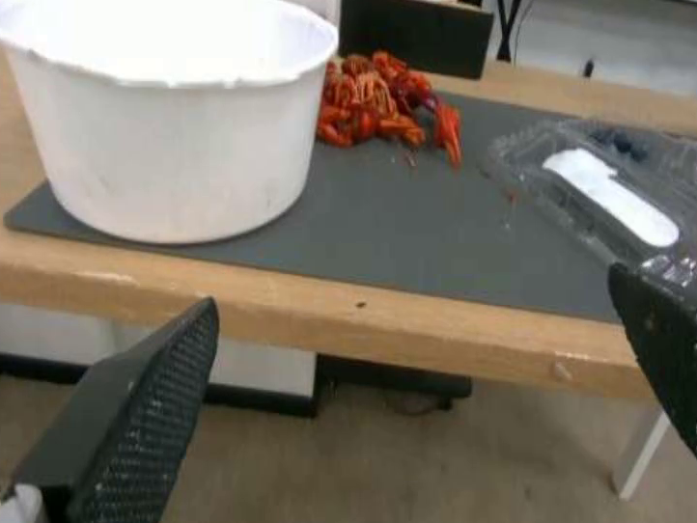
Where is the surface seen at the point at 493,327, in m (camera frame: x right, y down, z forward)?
(0.092, 0.031, 0.293)

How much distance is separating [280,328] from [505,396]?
47.88 inches

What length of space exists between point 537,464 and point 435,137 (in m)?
0.973

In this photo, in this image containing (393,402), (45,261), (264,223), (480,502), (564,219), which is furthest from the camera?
(393,402)

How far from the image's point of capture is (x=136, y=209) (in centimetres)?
29.5

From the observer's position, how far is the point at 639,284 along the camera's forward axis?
102 millimetres

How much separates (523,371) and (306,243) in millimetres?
158

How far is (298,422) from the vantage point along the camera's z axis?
4.013ft

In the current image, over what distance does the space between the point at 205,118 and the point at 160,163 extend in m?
0.035

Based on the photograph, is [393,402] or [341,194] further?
[393,402]

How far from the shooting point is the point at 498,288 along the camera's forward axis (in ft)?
1.060

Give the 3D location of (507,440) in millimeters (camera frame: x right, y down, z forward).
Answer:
(430, 363, 1253)

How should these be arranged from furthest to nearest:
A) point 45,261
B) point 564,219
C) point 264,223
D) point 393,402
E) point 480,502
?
point 393,402
point 480,502
point 564,219
point 264,223
point 45,261

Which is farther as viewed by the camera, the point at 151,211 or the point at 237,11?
the point at 237,11

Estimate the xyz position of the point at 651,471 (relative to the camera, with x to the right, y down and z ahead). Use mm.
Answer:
(825, 429, 1238)

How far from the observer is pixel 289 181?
34.3 centimetres

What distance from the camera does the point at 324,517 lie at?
41.34 inches

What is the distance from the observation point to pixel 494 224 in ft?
1.276

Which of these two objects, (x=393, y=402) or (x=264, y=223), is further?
(x=393, y=402)

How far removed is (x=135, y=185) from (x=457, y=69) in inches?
21.93

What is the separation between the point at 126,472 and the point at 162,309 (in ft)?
0.720

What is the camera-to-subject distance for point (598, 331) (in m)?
0.303

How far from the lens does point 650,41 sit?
2836 mm
